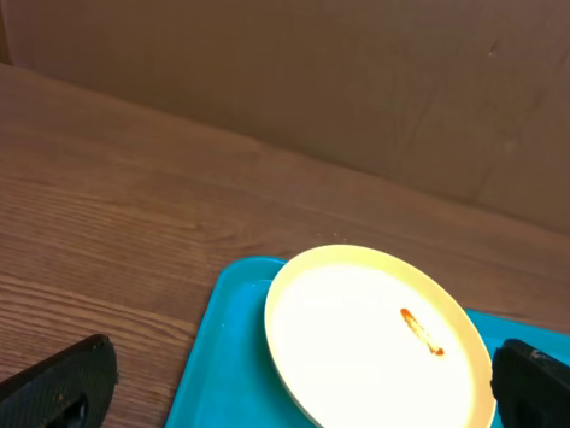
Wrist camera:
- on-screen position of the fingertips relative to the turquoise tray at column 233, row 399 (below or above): Above
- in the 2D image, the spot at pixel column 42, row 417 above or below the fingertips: Below
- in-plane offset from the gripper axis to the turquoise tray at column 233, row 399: Left 2 inches, down 6 inches
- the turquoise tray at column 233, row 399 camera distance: 10 inches
